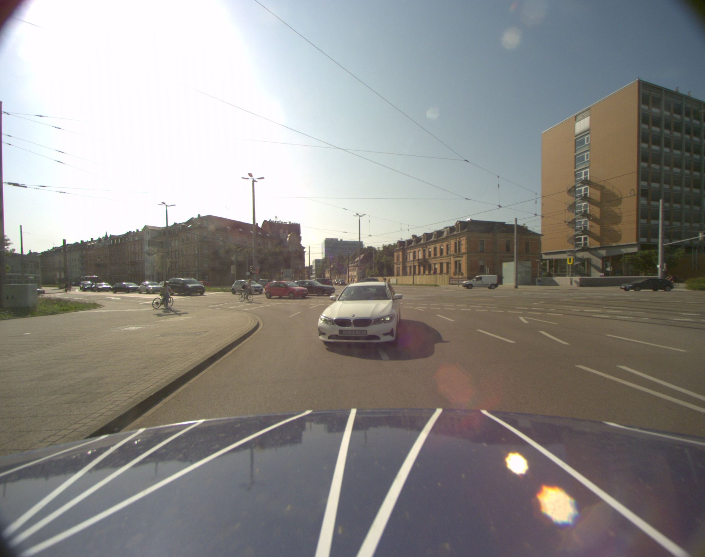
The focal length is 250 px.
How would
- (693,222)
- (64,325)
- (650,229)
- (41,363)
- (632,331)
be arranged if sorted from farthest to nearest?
(693,222), (650,229), (64,325), (632,331), (41,363)

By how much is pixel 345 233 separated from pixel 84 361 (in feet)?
60.0

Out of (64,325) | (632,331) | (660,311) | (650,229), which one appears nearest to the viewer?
(632,331)

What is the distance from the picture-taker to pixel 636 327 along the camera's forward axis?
8.07 meters

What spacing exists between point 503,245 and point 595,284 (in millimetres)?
18242

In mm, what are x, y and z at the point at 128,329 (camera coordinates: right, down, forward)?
(-8222, 1862, 9336)

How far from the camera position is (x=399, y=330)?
792cm

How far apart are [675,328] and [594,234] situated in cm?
6317

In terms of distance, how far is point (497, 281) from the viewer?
32609 mm

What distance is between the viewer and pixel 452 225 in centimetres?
6199

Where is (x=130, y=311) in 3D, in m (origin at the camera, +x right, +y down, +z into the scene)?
(-12.58, 1.88, 14.42)

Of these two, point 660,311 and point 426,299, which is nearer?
point 660,311

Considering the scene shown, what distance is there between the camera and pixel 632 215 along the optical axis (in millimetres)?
48100

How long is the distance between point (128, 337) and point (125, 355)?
101 inches

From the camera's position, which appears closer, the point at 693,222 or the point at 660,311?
the point at 660,311

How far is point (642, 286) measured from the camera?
2832 cm

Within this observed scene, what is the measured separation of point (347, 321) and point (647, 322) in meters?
11.0

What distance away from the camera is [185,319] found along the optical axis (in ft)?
37.8

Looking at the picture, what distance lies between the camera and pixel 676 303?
46.7 feet

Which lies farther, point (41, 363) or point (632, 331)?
point (632, 331)

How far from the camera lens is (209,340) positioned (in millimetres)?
6843

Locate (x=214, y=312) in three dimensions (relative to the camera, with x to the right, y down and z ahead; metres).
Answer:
(-7.74, 1.90, 14.24)

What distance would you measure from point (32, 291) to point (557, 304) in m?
27.5
